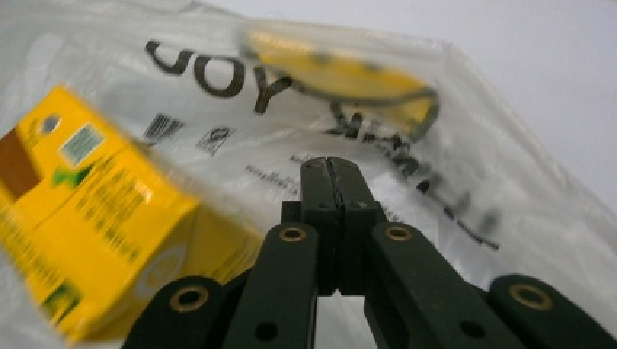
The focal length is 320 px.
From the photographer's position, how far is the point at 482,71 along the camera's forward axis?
19.2 centimetres

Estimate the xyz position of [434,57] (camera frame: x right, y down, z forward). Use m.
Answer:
(0.081, -0.075, 0.202)

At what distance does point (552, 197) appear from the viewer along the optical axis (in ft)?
0.524

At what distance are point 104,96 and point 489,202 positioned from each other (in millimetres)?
265

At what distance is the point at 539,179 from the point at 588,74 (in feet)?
0.242

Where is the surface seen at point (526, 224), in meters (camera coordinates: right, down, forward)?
(0.108, 0.025, 0.156)

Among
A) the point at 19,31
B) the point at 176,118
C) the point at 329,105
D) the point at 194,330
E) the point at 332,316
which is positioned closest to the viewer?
the point at 194,330

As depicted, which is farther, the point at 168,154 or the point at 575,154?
the point at 168,154

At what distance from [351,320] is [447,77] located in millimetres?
152

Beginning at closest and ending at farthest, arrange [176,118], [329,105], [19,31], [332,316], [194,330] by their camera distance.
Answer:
1. [194,330]
2. [332,316]
3. [329,105]
4. [176,118]
5. [19,31]

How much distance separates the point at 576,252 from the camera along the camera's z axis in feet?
0.490

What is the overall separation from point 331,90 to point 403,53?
6.9cm

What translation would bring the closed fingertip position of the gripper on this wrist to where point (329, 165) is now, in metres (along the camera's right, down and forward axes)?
(-0.001, -0.010, 0.004)

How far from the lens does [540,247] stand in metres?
0.152

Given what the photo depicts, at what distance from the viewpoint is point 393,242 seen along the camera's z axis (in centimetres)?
7.0

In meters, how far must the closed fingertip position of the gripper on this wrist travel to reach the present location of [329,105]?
0.080

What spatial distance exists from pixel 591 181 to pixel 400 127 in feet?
0.325

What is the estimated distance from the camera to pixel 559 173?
0.163m

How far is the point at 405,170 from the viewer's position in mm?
171

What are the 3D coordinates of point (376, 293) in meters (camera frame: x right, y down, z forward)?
(0.016, 0.027, 0.073)

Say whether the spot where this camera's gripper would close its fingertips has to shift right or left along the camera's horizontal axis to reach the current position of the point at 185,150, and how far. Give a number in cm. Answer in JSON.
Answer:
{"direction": "left", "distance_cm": 8.7}

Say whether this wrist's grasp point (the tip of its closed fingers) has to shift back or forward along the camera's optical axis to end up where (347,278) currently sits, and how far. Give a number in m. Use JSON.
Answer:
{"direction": "back", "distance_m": 0.031}

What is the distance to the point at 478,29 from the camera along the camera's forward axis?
204 millimetres

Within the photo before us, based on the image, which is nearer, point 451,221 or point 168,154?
point 451,221

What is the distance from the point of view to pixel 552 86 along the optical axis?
18.1cm
